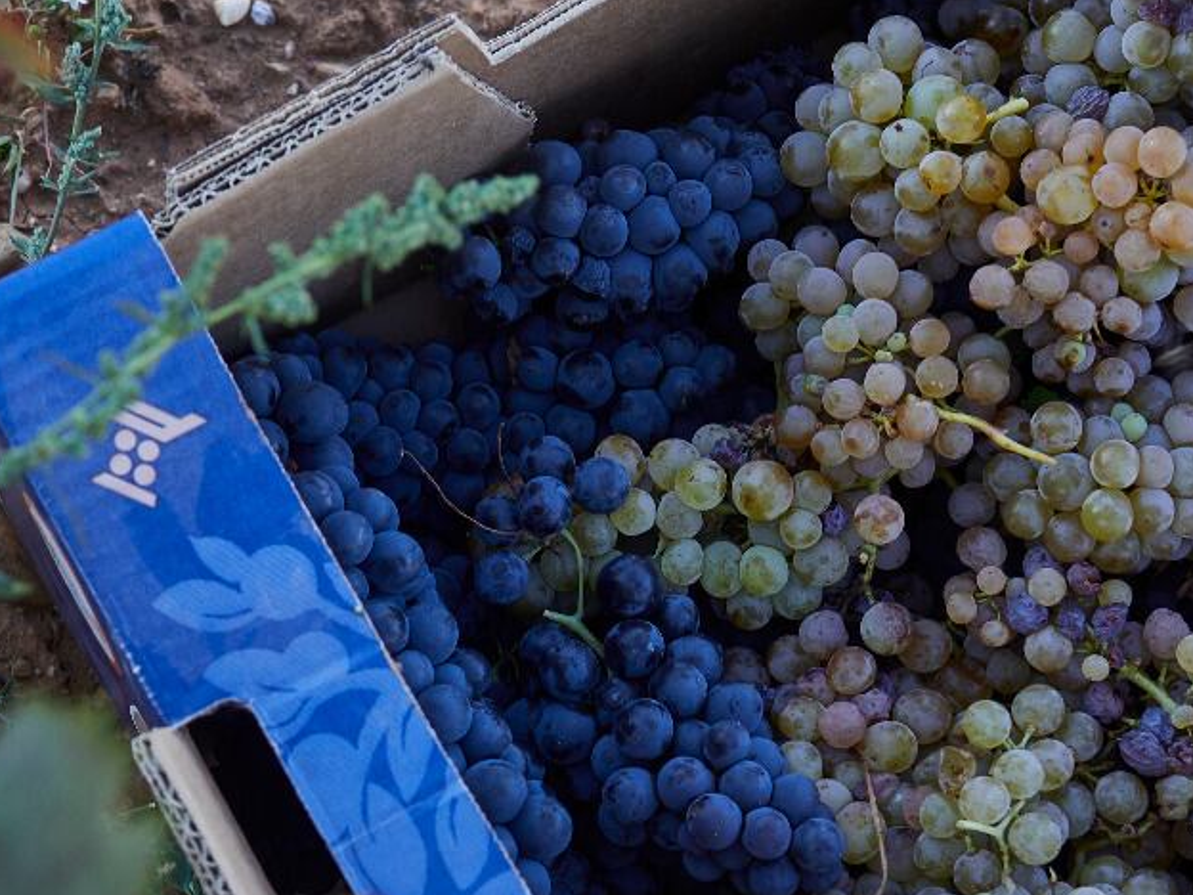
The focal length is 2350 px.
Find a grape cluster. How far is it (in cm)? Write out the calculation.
Position in the image: (624, 224)
Opposite edges: (452, 289), (773, 167)
Size in the image = sqrt((773 - 452)**2 + (289 - 167)**2) = 343 px
Actual size ~ 11.2 cm
Distance = focal length * actual size / size in the image = 2350 * 11.2 / 343 = 76.7 cm
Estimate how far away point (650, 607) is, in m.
0.75
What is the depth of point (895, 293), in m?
0.75
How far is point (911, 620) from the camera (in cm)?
76.9
